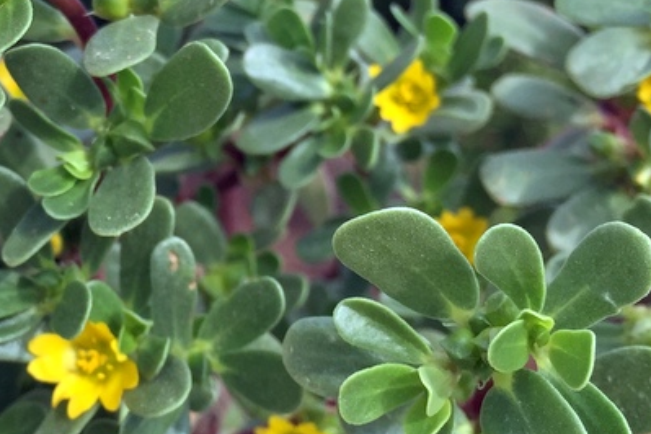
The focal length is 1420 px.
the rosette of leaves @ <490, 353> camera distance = 0.178 m.
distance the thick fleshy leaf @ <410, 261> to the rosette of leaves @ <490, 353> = 0.016 m.
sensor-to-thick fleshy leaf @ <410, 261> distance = 0.187 m.
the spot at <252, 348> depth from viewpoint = 0.219 m.
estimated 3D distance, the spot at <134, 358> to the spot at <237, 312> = 0.017 m.
